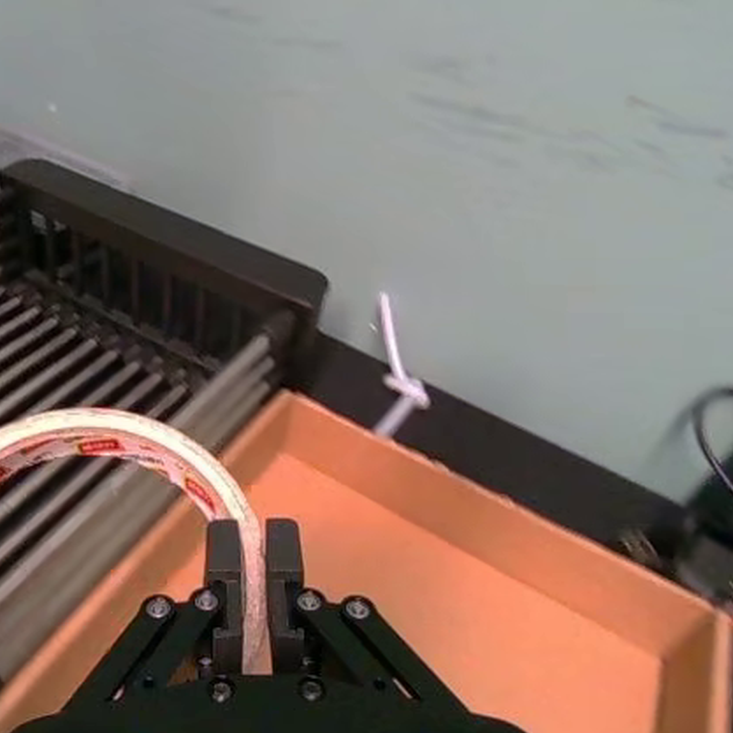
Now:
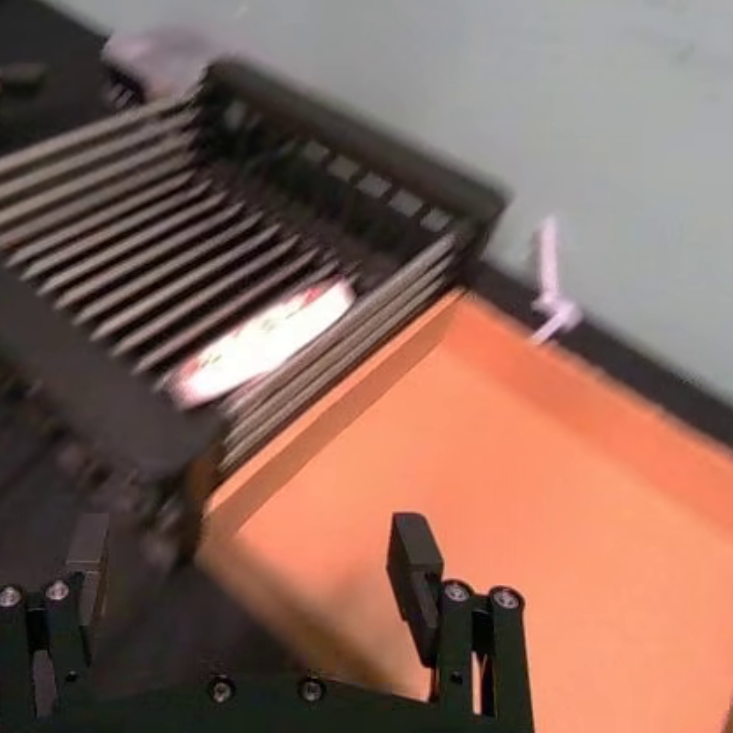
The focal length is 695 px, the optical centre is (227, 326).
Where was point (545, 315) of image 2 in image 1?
[395, 397]
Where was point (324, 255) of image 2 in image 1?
[147, 367]
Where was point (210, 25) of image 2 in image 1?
[21, 126]
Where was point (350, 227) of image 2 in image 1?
[173, 333]
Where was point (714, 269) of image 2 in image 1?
[549, 331]
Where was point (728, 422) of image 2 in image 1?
[592, 490]
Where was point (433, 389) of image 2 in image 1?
[277, 506]
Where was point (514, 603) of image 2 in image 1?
on the gripper
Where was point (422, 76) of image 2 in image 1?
[235, 161]
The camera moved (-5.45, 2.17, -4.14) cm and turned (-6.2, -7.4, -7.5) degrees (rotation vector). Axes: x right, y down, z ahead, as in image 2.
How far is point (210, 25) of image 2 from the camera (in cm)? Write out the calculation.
Same point in image 1: (21, 126)
Lens distortion: small
Without the rotation = (21, 126) rotated by (6.2, 7.4, 7.5) degrees = (142, 28)
Disparity in x = 142 - 210 = -68 px
Pixels from centre = 142 - 227 = -85 px
Depth = (focal length * move right - pixels from centre * move ahead) / disparity = (695 * (-5.45) - (-85) * (-4.14)) / (-68) = (-3787.75 - 351.9) / (-68) = -4139.65 / (-68) = 60.9 cm
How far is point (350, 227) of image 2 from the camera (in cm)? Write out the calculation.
Same point in image 1: (173, 333)
Lens distortion: small
Without the rotation = (173, 333) rotated by (6.2, 7.4, 7.5) degrees = (267, 256)
Disparity in x = 267 - 350 = -83 px
Pixels from centre = 267 - 227 = 40 px
Depth = (focal length * move right - pixels from centre * move ahead) / disparity = (695 * (-5.45) - 40 * (-4.14)) / (-83) = (-3787.75 - (-165.6)) / (-83) = -3622.15 / (-83) = 43.6 cm
